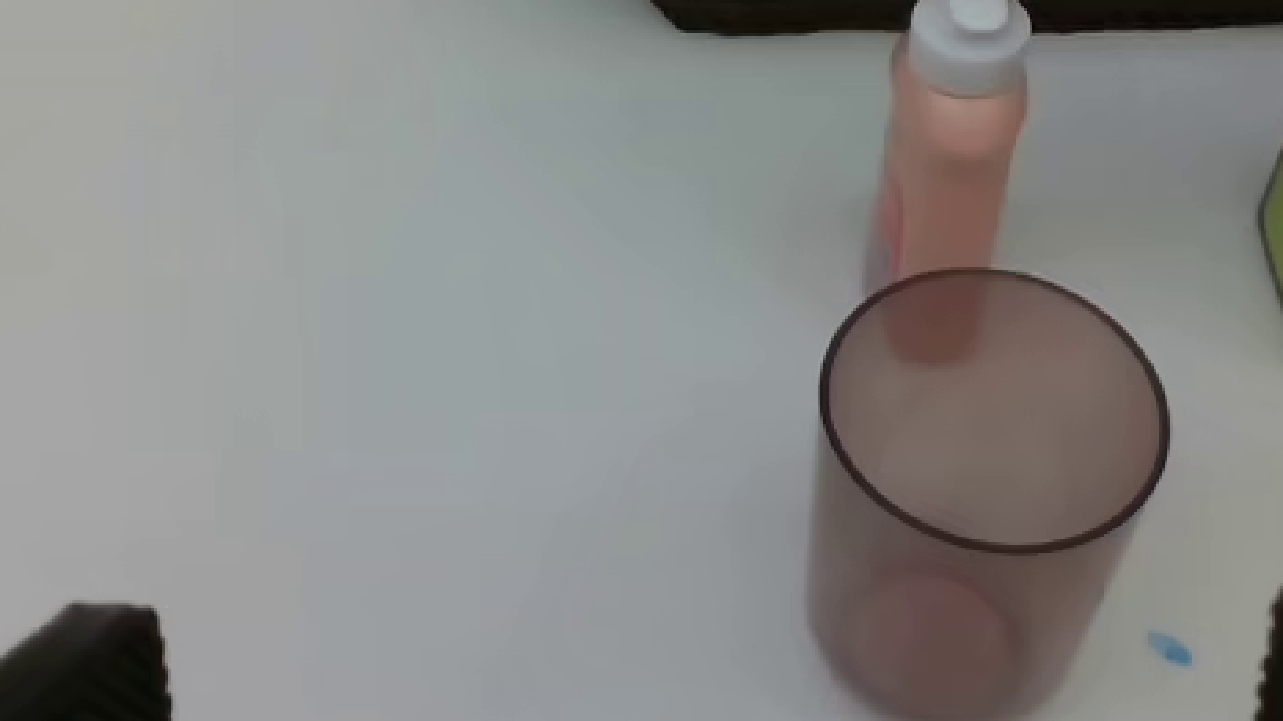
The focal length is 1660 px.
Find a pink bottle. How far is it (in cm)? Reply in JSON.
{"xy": [959, 64], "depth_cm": 39.0}
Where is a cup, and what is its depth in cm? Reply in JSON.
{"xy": [995, 416], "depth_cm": 38.4}
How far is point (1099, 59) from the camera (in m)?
0.557
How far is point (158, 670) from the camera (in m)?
0.118
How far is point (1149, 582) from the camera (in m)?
0.431
